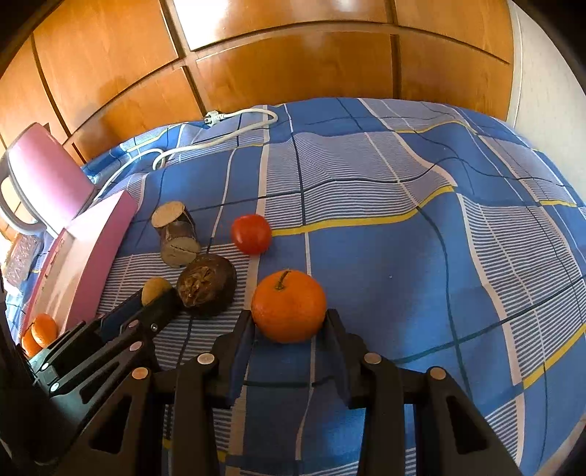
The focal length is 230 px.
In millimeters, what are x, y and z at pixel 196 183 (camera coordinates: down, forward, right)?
(-80, 228, -102)

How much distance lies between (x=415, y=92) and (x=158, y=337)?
553 millimetres

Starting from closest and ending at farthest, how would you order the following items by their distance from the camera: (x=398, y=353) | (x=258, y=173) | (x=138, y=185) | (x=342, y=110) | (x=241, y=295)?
(x=398, y=353)
(x=241, y=295)
(x=258, y=173)
(x=138, y=185)
(x=342, y=110)

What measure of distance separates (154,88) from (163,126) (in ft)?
0.299

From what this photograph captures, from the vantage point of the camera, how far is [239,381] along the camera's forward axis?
7.6cm

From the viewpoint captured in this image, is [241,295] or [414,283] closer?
[414,283]

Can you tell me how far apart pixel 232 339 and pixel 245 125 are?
311 mm

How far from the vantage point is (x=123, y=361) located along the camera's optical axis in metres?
0.068

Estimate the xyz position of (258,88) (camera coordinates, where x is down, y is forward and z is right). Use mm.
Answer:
(-306, 328, -55)

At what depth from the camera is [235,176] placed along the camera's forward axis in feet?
0.736

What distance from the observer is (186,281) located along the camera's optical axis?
12.8cm

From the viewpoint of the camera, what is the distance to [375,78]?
0.305m

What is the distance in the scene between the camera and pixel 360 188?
181 millimetres

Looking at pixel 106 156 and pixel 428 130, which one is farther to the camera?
pixel 106 156

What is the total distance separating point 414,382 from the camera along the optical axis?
6.4cm

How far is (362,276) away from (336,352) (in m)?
0.059

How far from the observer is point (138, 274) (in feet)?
0.555

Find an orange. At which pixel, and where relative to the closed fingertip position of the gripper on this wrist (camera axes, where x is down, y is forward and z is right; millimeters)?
(288, 306), offset (-13, -29, -1)
